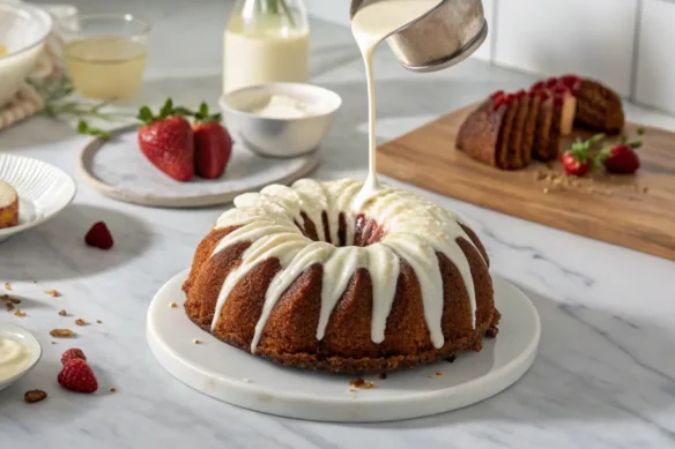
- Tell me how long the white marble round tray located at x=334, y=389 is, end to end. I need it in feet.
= 0.9
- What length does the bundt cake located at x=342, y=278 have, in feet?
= 0.7
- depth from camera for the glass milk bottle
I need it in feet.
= 6.4
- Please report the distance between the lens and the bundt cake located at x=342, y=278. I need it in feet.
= 4.6
